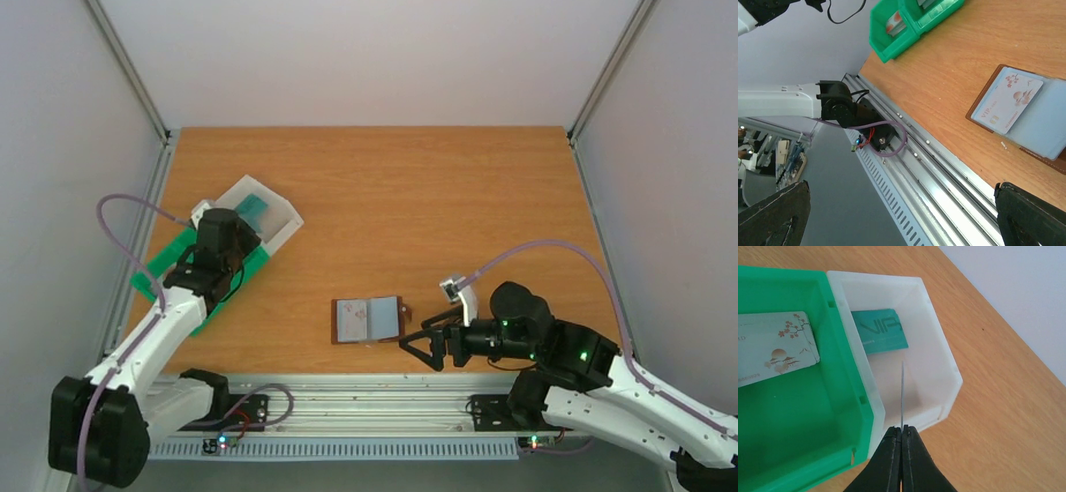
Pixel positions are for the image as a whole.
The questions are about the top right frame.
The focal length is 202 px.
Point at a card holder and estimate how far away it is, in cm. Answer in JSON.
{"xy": [1045, 130], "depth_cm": 23.5}
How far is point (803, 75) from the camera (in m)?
0.69
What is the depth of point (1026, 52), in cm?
30.4
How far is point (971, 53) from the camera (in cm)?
37.8
